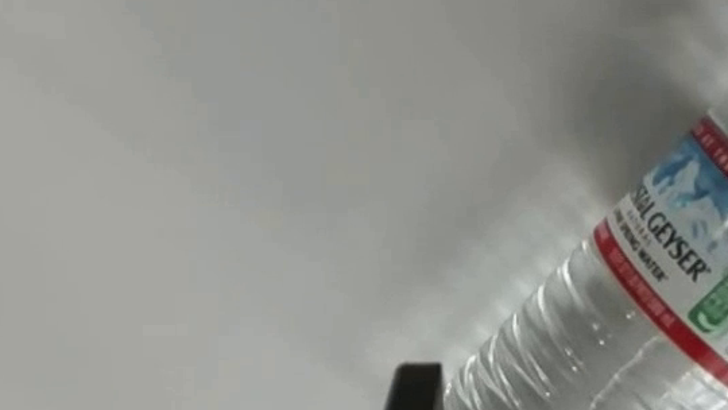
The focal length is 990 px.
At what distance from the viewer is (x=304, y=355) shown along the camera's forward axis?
0.320 metres

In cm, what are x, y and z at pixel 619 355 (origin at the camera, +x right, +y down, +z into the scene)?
(6.3, 3.7, 23.5)

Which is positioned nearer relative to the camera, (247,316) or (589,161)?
(589,161)

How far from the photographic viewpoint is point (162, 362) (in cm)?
33.1

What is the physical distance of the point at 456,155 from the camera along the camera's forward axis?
11.45 inches

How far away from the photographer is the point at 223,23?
0.962 feet

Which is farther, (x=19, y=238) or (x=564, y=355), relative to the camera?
(x=19, y=238)

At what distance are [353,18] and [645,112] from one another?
0.086 metres

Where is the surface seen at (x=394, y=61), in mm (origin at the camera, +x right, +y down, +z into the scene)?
(9, -40, 286)

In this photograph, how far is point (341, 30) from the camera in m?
0.287

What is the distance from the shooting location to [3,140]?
318mm

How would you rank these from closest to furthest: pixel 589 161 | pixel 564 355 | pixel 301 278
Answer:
pixel 564 355, pixel 589 161, pixel 301 278

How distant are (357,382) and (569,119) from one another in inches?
4.29

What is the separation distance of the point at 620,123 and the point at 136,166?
144mm

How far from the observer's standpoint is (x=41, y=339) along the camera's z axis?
1.106ft

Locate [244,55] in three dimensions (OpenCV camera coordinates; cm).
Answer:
(-3.3, -4.2, 29.5)

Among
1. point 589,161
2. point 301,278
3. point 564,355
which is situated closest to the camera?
point 564,355

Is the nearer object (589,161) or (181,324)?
(589,161)

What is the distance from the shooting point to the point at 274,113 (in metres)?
0.298

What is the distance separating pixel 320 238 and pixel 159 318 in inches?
2.38

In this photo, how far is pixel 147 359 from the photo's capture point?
0.332 m

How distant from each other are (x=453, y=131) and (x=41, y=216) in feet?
0.428
